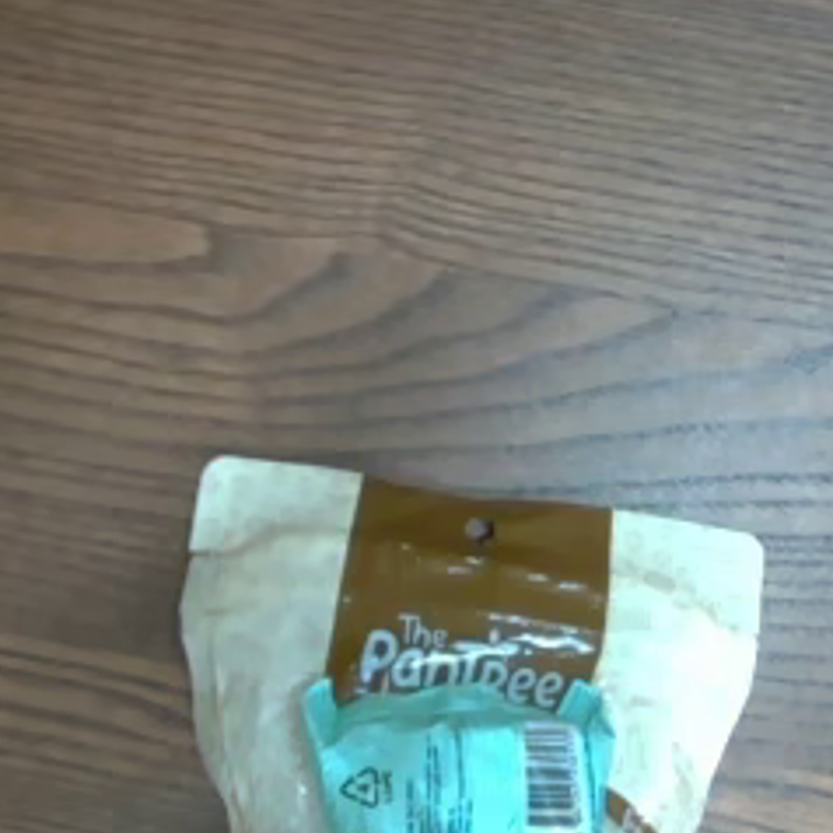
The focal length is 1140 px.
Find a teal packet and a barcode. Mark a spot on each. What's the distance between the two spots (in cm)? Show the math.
Teal packet: pixel (460, 771), depth ≈ 26.6 cm
Barcode: pixel (554, 740), depth ≈ 27.5 cm
Offset across the image ≈ 2.4 cm
Depth offset = 27.5 - 26.6 = 0.9 cm
Distance = √(offset across the image² + depth offset²) = √(2.4² + 0.9²) = 2.6 cm
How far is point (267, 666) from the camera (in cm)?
29.0
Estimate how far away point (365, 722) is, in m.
0.271
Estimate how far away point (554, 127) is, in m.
0.318
